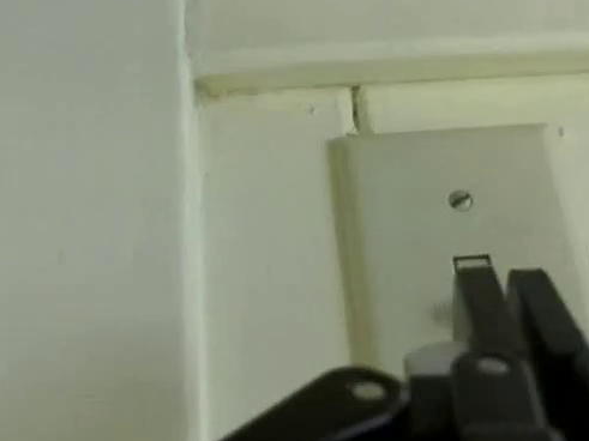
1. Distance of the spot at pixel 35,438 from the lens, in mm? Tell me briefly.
The spot at pixel 35,438 sits 204 millimetres from the camera.
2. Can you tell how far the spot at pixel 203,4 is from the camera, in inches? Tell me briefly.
Seen from the camera, the spot at pixel 203,4 lies at a depth of 10.4 inches.
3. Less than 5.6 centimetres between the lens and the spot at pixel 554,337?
no
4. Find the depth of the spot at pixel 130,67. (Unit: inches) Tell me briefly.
Looking through the camera, the spot at pixel 130,67 is about 9.9 inches away.
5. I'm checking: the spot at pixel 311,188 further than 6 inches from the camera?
yes
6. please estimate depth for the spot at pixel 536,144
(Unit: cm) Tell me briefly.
The spot at pixel 536,144 lies at roughly 25.7 centimetres from the camera.
